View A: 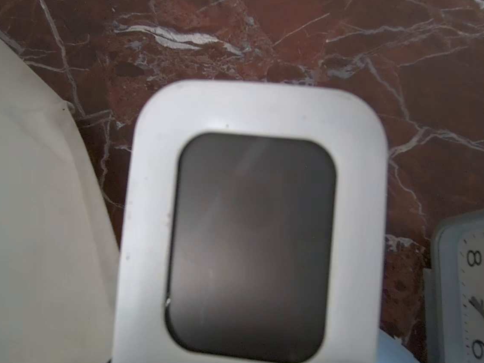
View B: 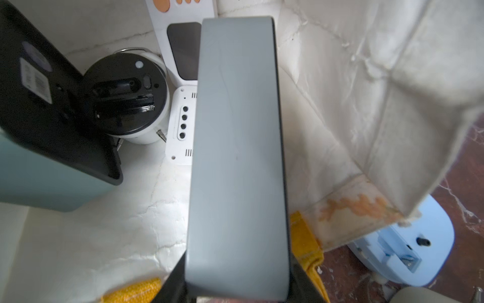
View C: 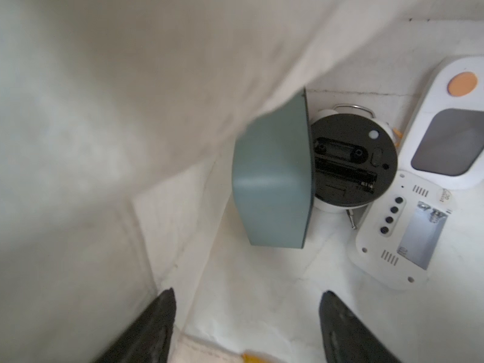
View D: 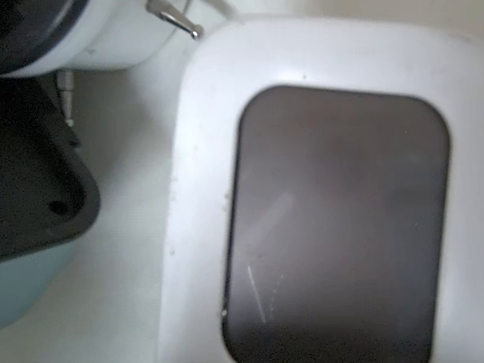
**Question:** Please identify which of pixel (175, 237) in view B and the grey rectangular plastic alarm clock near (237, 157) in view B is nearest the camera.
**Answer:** grey rectangular plastic alarm clock near (237, 157) in view B

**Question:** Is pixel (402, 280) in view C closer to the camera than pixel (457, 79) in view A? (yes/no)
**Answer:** yes

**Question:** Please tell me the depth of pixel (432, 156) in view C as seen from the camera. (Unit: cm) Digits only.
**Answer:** 18.5

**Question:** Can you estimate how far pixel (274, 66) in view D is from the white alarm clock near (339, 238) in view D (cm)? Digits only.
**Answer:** 3.3

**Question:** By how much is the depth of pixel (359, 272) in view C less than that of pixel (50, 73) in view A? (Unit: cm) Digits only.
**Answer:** 8.5

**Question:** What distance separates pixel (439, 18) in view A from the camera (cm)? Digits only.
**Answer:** 26.6

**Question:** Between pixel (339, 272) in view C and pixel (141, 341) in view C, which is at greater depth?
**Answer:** pixel (339, 272) in view C

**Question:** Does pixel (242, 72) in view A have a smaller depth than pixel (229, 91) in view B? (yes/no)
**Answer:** no

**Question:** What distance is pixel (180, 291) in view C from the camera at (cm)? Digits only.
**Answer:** 19.0

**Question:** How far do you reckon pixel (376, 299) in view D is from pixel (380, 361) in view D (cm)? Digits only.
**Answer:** 1.1

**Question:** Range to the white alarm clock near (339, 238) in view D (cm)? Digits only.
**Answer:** 6.9

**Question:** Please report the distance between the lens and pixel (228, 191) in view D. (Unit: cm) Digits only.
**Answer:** 7.5

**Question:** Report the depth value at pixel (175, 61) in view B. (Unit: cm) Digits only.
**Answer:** 18.5

